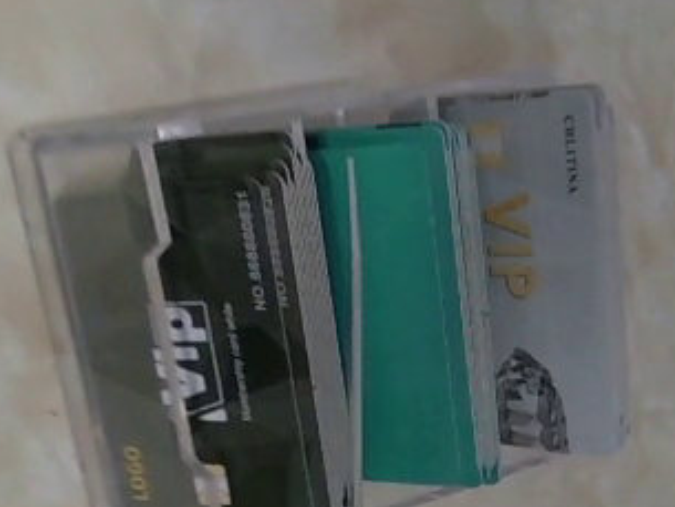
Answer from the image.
* **point-to-point distance the surface at 656,244–the surface at 187,220:** 0.215 m
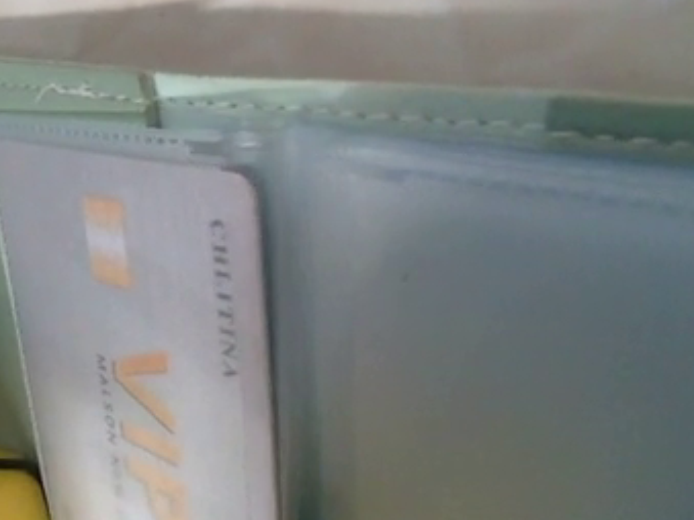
* **point-to-point distance the surface at 631,156–the surface at 246,115:** 0.042 m
